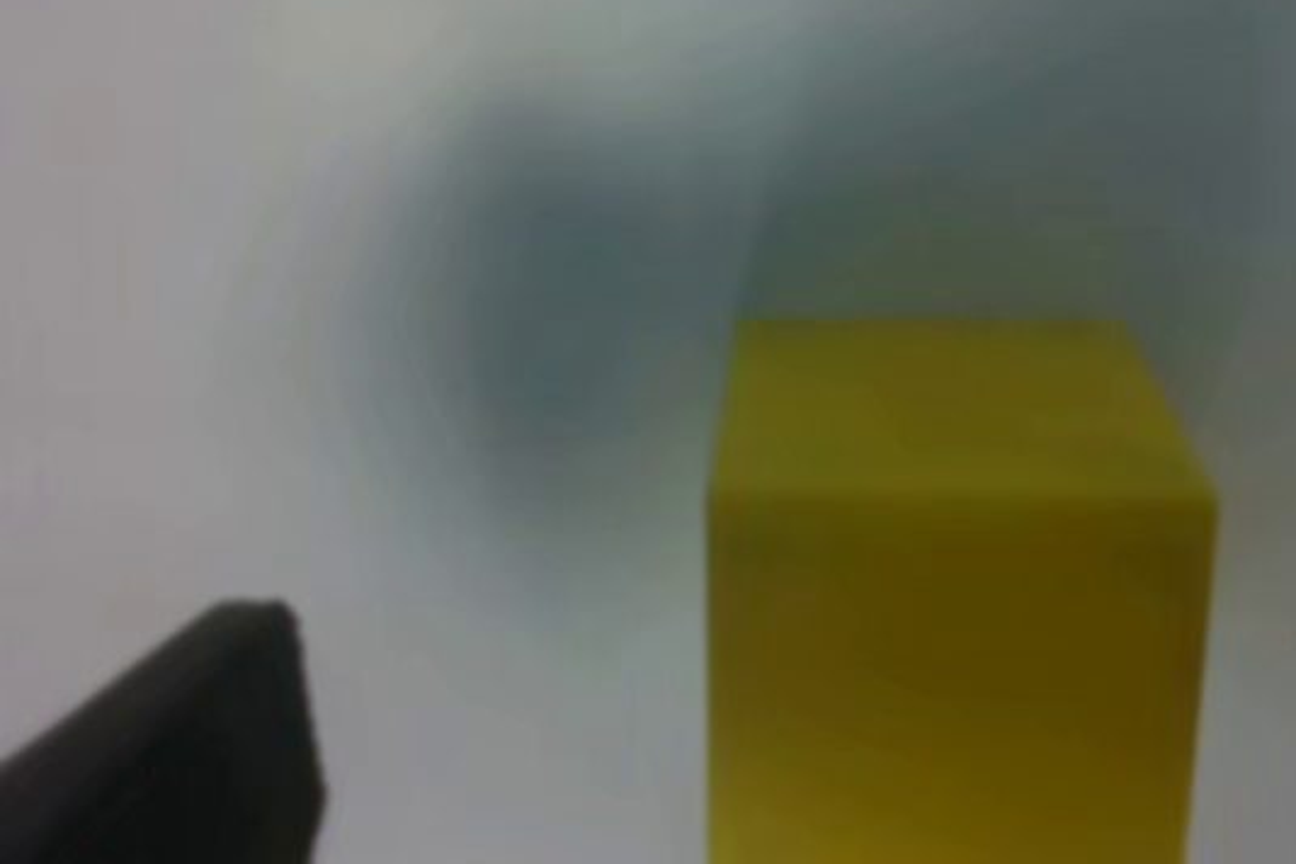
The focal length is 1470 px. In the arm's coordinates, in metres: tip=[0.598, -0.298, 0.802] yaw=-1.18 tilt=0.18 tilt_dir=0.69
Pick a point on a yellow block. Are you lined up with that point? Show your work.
Yellow block: at (959, 571)
Going straight down, the gripper lands at: (812, 651)
Gap right in the image ~ 0.011 m
Gap up in the image ~ 0.008 m
Image right, in the arm's axes = (cos(yaw), sin(yaw)) = (cos(-1.18), sin(-1.18)) = (0.381, -0.925)
Image up, in the arm's axes = (-sin(yaw), cos(yaw)) = (0.925, 0.381)
Move = gap right * image right + gap up * image up = 0.011 * (0.381, -0.925) + 0.008 * (0.925, 0.381) = (0.012, -0.007) m
New position = tip + move = (0.598, -0.298) + (0.012, -0.007) = (0.610, -0.305) m
Length of the move = sqrt(0.012**2 + (-0.007)**2) = 0.014 m
Lined up (within 0.02 m)? 0.014 < 0.02, so yes
